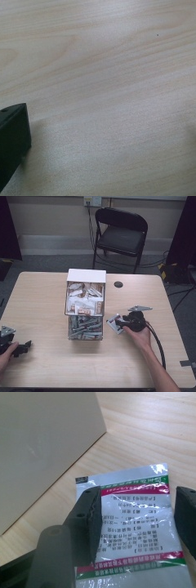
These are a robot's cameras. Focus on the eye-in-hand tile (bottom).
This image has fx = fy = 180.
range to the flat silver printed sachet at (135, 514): 11 cm
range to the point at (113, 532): 9 cm
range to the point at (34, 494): 14 cm
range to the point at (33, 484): 14 cm
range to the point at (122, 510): 10 cm
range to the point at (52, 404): 12 cm
